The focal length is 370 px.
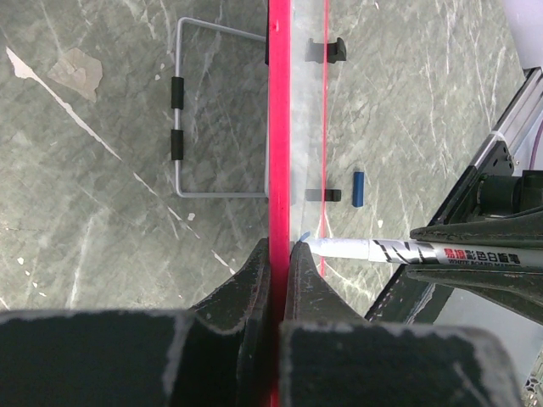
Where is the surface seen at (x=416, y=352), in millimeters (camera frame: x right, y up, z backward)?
(13, -13, -31)

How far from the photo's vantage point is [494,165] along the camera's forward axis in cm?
57.3

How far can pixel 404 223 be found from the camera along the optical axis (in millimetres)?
484

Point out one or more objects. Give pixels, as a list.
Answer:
- wire stand (177, 93)

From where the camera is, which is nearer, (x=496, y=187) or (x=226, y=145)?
(x=226, y=145)

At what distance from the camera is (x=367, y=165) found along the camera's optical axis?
0.441 m

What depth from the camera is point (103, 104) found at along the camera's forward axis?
0.965ft

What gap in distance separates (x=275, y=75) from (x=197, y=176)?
237mm

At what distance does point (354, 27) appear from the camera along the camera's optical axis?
0.413 metres

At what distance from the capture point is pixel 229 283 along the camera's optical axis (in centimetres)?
9.7

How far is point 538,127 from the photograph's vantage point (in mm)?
656

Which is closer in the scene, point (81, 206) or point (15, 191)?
point (15, 191)

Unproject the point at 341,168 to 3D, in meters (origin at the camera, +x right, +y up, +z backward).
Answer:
(0.081, 0.041, -0.420)

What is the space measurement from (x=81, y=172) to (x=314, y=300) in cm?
26.2

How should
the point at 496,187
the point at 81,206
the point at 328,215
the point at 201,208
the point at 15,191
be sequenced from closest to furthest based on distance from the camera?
1. the point at 15,191
2. the point at 81,206
3. the point at 201,208
4. the point at 328,215
5. the point at 496,187

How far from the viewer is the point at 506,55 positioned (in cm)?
58.1

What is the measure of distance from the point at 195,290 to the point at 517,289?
0.903ft

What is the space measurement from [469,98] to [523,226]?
19.28 inches
